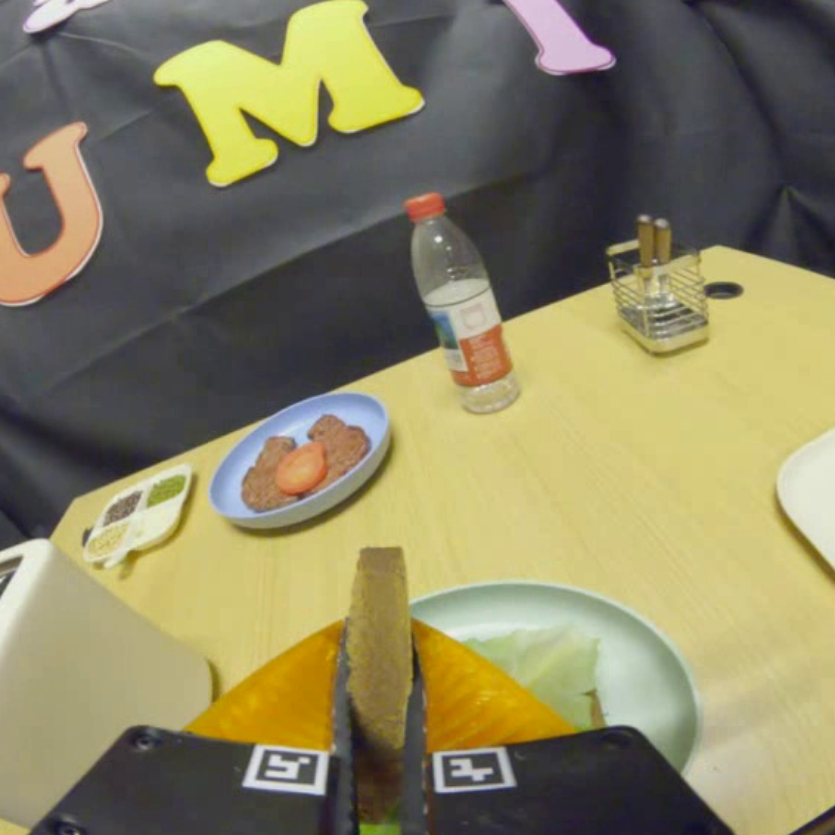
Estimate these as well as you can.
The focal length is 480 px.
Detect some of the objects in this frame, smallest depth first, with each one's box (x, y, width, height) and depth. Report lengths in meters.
1. clear plastic bottle: [406, 193, 113, 220], 0.389 m
2. metal wire basket: [605, 240, 105, 114], 0.418 m
3. tomato slice: [274, 441, 52, 55], 0.444 m
4. brown meat patty: [242, 413, 128, 99], 0.469 m
5. blue plate: [207, 392, 184, 138], 0.516 m

